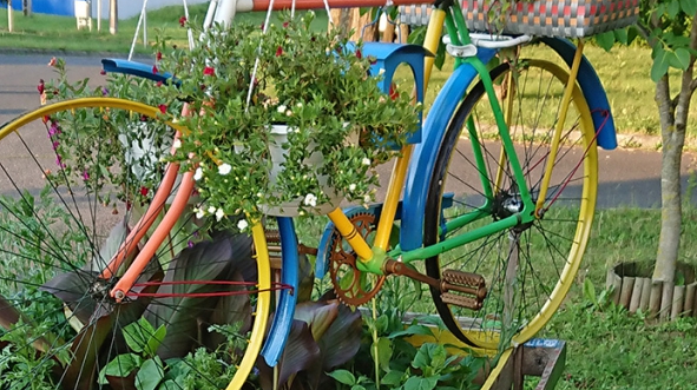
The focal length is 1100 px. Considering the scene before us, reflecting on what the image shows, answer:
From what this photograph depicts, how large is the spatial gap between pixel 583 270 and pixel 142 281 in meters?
3.66

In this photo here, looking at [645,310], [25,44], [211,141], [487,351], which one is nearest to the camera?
[211,141]

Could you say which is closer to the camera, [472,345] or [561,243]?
[472,345]

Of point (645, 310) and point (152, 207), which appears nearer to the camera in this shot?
point (152, 207)

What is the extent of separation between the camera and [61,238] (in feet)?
9.97

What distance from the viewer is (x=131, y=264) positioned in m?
2.49

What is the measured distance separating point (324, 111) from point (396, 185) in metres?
0.67

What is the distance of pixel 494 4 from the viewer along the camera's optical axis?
2.89 metres

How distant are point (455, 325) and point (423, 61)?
870mm

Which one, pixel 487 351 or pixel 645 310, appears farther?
pixel 645 310

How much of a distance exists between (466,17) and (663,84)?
2303 millimetres

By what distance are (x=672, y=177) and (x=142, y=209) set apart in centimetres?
299

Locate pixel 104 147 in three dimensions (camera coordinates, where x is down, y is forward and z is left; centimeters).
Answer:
(-11, 257, 58)

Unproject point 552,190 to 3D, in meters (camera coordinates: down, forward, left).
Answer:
(-0.02, 4.07, -0.75)

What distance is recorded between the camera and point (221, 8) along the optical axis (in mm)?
2281

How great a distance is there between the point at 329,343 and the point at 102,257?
0.64m

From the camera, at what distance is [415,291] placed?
4348 millimetres

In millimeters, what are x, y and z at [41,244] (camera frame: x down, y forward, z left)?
(143, 3157, 887)

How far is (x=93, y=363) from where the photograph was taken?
8.62 ft

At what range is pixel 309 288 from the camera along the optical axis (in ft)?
9.80

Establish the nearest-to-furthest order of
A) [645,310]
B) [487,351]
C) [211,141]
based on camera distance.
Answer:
[211,141] → [487,351] → [645,310]

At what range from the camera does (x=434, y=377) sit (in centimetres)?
283

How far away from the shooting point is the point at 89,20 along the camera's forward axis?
2946 centimetres
